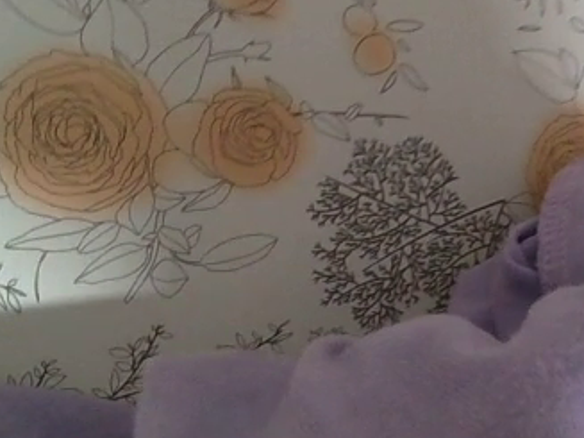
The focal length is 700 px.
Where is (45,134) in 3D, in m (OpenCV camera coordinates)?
(-0.058, -0.020, 0.177)

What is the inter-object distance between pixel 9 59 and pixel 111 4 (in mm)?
27

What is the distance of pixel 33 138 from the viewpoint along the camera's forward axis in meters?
0.18

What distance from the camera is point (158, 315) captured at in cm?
18.5

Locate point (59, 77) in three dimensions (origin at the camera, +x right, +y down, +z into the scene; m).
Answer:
(-0.055, -0.034, 0.177)

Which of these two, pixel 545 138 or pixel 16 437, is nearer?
pixel 16 437

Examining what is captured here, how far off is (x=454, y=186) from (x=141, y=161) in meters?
0.09

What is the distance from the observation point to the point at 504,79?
0.21 meters

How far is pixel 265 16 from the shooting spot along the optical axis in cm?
18.8

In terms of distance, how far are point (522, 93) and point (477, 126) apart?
1.9cm

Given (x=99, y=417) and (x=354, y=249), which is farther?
(x=354, y=249)

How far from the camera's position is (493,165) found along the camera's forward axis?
0.676 ft

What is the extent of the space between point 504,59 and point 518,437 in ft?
0.51

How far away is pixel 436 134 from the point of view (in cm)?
20.1

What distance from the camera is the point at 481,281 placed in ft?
0.63

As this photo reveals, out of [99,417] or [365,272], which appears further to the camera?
[365,272]

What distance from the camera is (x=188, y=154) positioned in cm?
18.5

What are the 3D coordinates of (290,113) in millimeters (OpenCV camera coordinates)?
(0, -28, 191)

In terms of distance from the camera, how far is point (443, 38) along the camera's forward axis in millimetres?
200

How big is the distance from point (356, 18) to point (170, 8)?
49 mm

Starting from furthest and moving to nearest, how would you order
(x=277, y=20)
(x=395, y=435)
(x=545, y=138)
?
(x=545, y=138) → (x=277, y=20) → (x=395, y=435)

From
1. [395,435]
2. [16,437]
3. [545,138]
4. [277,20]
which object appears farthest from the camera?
[545,138]

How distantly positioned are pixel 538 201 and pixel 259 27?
3.89 inches
